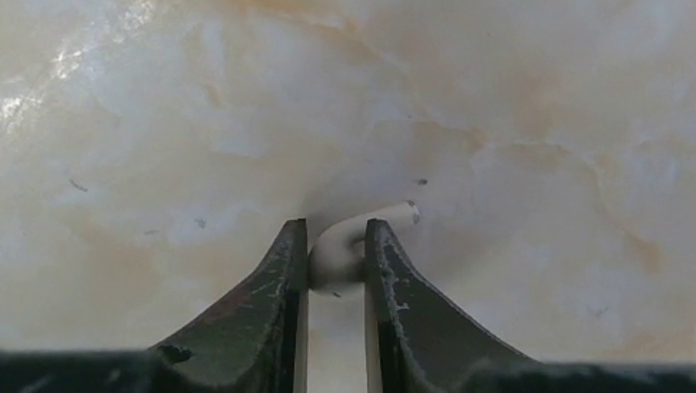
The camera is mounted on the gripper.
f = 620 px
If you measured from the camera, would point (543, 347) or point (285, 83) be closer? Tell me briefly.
Looking at point (543, 347) and point (285, 83), the camera sits closer to point (285, 83).

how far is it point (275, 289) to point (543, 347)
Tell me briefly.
Measured point to point, point (275, 289) and point (543, 347) are 4.1 inches apart.

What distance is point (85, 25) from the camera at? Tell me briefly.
The distance between the lens and point (85, 25) is 5.3 inches.

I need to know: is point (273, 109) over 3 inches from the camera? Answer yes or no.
Yes.

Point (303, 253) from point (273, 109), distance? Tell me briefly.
Going straight from point (303, 253) to point (273, 109) covers 1.5 inches.

